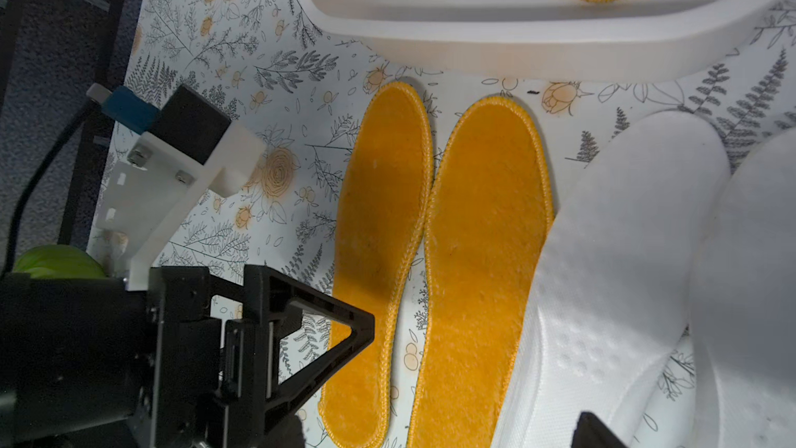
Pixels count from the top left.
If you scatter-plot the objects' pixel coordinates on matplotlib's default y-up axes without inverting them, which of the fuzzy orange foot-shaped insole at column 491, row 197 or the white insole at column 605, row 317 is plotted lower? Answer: The fuzzy orange foot-shaped insole.
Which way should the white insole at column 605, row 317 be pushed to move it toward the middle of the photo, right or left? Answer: Left.
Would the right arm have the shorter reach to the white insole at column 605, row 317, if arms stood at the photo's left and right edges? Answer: Yes.
